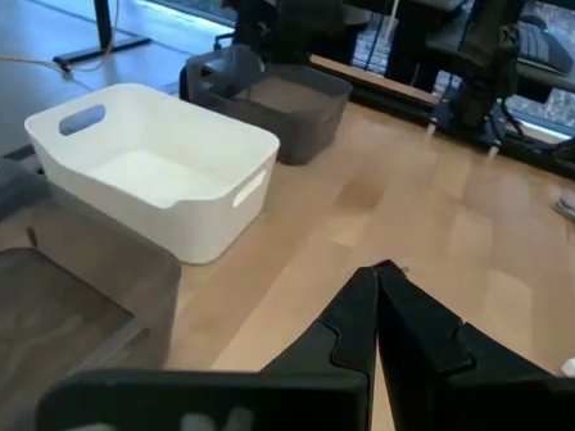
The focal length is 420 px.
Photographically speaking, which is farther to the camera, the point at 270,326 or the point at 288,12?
the point at 288,12

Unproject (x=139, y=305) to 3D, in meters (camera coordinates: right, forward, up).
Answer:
(-0.113, 0.331, -0.070)

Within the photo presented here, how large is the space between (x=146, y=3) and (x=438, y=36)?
12.002ft

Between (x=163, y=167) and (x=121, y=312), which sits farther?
(x=163, y=167)

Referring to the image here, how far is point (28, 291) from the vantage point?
337 millimetres

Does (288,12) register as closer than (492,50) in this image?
Yes

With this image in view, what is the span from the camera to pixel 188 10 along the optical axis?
12.008ft

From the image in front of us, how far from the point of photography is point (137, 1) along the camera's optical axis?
383.8cm

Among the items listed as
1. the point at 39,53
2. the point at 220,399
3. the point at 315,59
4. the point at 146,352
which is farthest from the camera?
the point at 39,53

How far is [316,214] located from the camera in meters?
0.464

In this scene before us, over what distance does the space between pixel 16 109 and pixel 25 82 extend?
31.9cm

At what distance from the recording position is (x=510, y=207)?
536 millimetres

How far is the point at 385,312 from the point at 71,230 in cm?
30.2

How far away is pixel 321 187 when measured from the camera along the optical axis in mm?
507

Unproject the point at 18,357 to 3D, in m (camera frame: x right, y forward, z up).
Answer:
(-0.179, 0.294, -0.095)

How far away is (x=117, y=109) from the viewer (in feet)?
1.515

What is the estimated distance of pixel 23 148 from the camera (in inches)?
76.27

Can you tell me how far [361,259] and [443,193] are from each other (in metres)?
0.196

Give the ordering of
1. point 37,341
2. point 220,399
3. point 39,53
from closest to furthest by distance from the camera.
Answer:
1. point 220,399
2. point 37,341
3. point 39,53

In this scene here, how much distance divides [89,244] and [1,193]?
0.269 feet

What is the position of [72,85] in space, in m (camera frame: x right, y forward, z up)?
(-1.218, 2.475, 0.743)

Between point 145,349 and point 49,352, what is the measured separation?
0.085 meters

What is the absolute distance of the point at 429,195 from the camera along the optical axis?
1.734 ft
